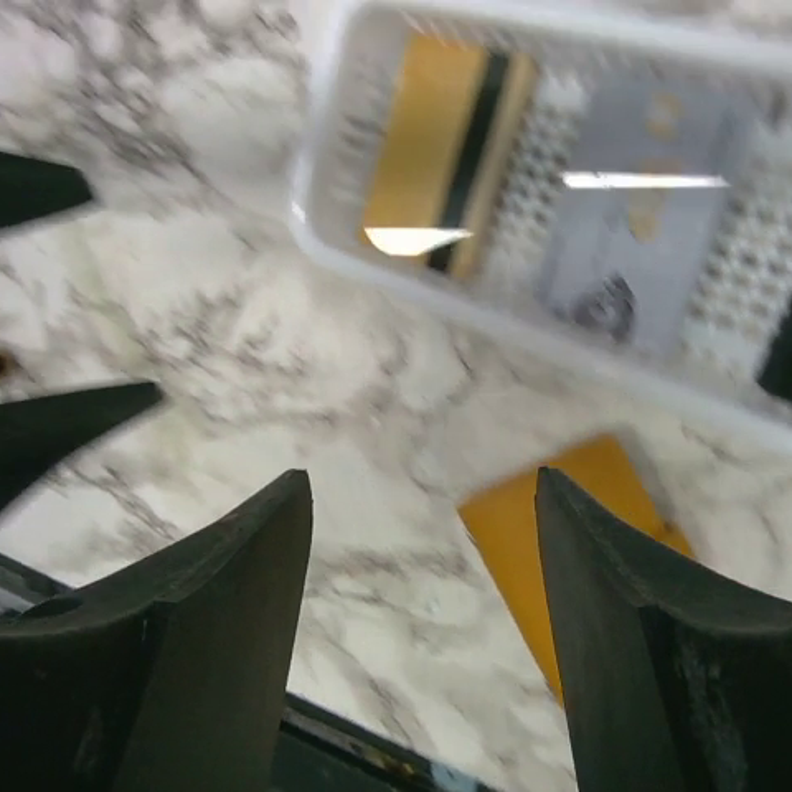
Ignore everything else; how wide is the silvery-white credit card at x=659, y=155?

around 2.2in

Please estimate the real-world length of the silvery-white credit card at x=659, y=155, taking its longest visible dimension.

around 3.4in

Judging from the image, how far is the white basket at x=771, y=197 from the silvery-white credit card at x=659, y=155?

around 1.6in

